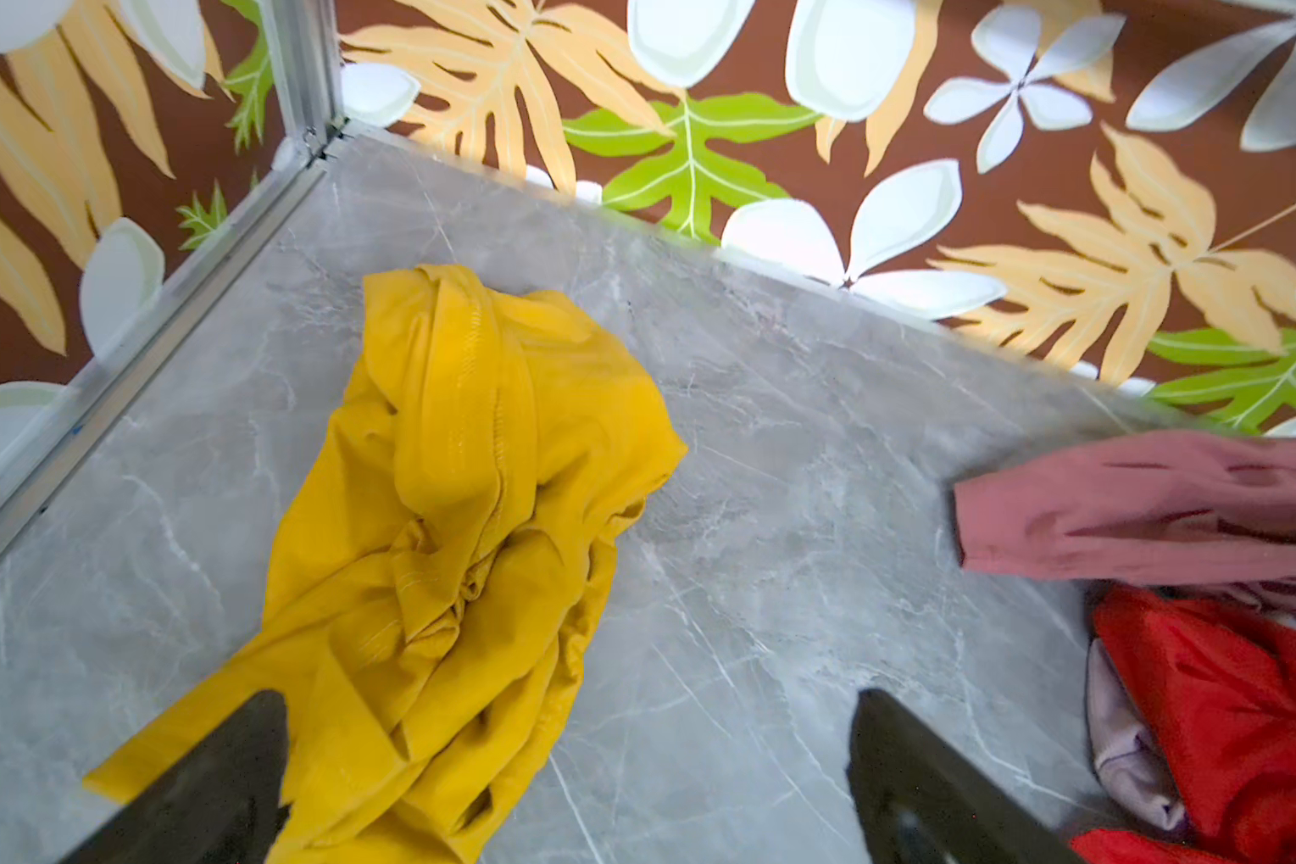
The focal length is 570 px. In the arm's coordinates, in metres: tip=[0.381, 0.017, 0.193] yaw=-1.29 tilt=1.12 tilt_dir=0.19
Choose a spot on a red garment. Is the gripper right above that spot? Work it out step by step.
Red garment: pixel (1194, 671)
Going straight down, the gripper lands at: (483, 804)
Gap right in the picture ≈ 0.362 m
Gap up in the picture ≈ 0.055 m
Picture right, in the arm's axes = (cos(yaw), sin(yaw)) = (cos(-1.29), sin(-1.29)) = (0.277, -0.961)
Picture up, in the arm's axes = (-sin(yaw), cos(yaw)) = (0.961, 0.277)
Move = gap right · picture right + gap up · picture up = 0.362 · (0.277, -0.961) + 0.055 · (0.961, 0.277) = (0.153, -0.333) m
Target = tip + move = (0.381, 0.017) + (0.153, -0.333) = (0.534, -0.316) m
Length of the move = √(0.153² + (-0.333)²) = 0.366 m
Lined up (within 0.02 m)? 0.366 ≥ 0.02, so no
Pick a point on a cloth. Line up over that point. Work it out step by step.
Cloth: pixel (499, 448)
Going straight down, the gripper lands at: (483, 804)
Gap right in the picture ≈ -0.008 m, ignoring height (the point only appears right of the landing spot because of the viewpoint)
Gap up in the picture ≈ 0.109 m
Picture right, in the arm's axes = (cos(yaw), sin(yaw)) = (cos(-1.29), sin(-1.29)) = (0.277, -0.961)
Picture up, in the arm's axes = (-sin(yaw), cos(yaw)) = (0.961, 0.277)
Move = gap right · picture right + gap up · picture up = -0.008 · (0.277, -0.961) + 0.109 · (0.961, 0.277) = (0.103, 0.038) m
Target = tip + move = (0.381, 0.017) + (0.103, 0.038) = (0.484, 0.055) m
Length of the move = √(0.103² + 0.038²) = 0.110 m
Lined up already (within 0.02 m)? 0.110 ≥ 0.02, so no
